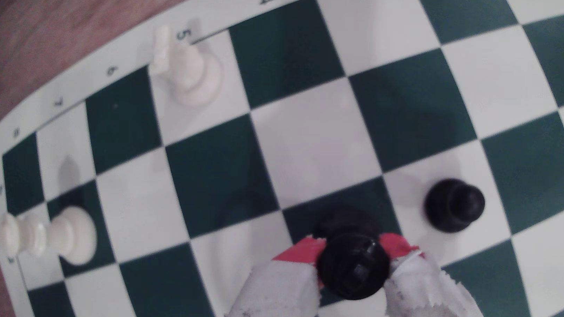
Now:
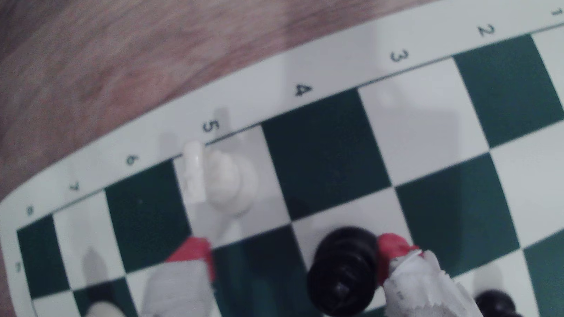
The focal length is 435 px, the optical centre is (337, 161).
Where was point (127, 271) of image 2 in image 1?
[98, 173]
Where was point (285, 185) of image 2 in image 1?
[246, 79]
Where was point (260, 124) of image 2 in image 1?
[228, 29]
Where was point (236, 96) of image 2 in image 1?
[208, 9]
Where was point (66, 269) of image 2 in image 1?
[42, 183]
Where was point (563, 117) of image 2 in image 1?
[515, 23]
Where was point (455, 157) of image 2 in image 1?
[407, 52]
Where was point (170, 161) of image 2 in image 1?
[146, 67]
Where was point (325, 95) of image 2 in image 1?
[287, 2]
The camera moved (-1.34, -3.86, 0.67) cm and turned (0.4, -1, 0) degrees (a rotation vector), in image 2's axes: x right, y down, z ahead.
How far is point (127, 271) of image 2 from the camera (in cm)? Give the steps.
Same point in image 1: (98, 173)
Lens distortion: too large to triangulate
Estimated depth: about 15.3 cm
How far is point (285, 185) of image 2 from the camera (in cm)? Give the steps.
Same point in image 1: (246, 79)
Lens distortion: small
With the camera's turn undone = (246, 79) rotated by (-0.4, 1, 0) degrees = (254, 82)
Shift in y = 82 - 185 = -103 px
Pixels from centre = 82 - 161 = -79 px
Depth = (focal length * move down - pixels from centre * move ahead) / shift = (435 * (-3.86) - (-79) * 0.67) / (-103) = (-1679.1 - (-52.93)) / (-103) = -1626.17 / (-103) = 15.8 cm
